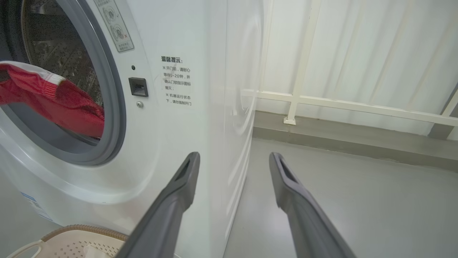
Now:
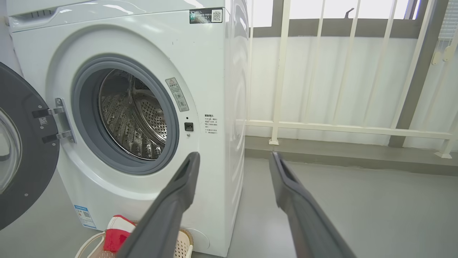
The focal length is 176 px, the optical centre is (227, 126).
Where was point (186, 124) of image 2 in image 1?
[133, 81]
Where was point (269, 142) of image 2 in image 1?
[285, 120]
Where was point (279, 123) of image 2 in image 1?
[300, 98]
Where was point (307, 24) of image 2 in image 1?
out of view
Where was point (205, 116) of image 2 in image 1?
[163, 61]
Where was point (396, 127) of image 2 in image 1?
[450, 114]
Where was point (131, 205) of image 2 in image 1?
[77, 206]
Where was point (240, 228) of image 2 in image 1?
[238, 236]
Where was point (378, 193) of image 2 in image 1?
[419, 198]
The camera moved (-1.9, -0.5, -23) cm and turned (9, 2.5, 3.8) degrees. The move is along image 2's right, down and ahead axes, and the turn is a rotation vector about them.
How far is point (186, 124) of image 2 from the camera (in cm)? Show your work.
In image 1: (133, 81)
Lens distortion: small
With the camera's turn undone = (133, 81) rotated by (-9, -2.5, -3.8) degrees = (123, 115)
Parallax in x = 123 − 186 = -63 px
Pixels from centre = 123 − 227 = -104 px
Depth = (focal length × move right − pixels from centre × move ahead) / parallax = (176 × (-1.9) − (-104) × (-23)) / (-63) = (-334.4 − 2392) / (-63) = -2726.4 / (-63) = 43.3 cm
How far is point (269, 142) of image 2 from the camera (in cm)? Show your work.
In image 1: (285, 120)
Lens distortion: small
With the camera's turn undone = (285, 120) rotated by (-9, -2.5, -3.8) degrees = (277, 144)
Parallax in x = 277 − 269 = 8 px, too small to triangulate
Depth ≈ 121.7 cm
